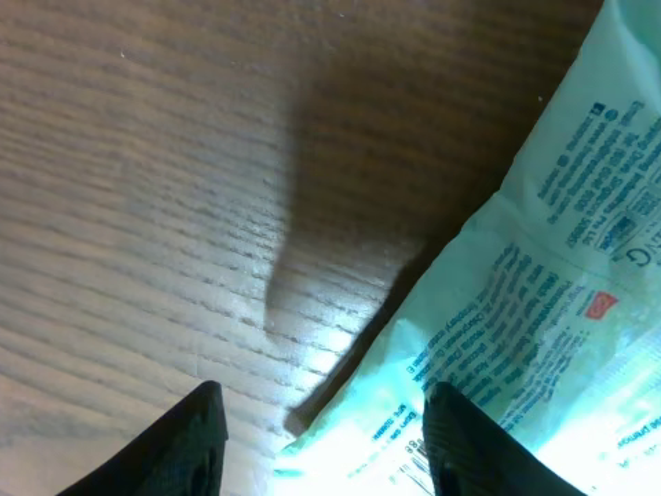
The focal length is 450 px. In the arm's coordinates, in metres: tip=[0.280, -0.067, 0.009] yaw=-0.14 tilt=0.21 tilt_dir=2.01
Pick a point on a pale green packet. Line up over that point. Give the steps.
Pale green packet: at (613, 229)
Going straight down, the gripper lands at: (327, 353)
Offset right in the image ≈ 0.057 m
Offset up in the image ≈ 0.039 m
Image right, in the arm's axes = (cos(yaw), sin(yaw)) = (cos(-0.14), sin(-0.14)) = (0.990, -0.140)
Image up, in the arm's axes = (-sin(yaw), cos(yaw)) = (0.140, 0.990)
Move = offset right · image right + offset up · image up = 0.057 · (0.990, -0.140) + 0.039 · (0.140, 0.990) = (0.062, 0.031) m
Goal = tip + move = (0.280, -0.067) + (0.062, 0.031) = (0.342, -0.036) m
Distance to move = √(0.062² + 0.031²) = 0.069 m
Lined up to begin with (within 0.02 m)? 0.069 ≥ 0.02, so no
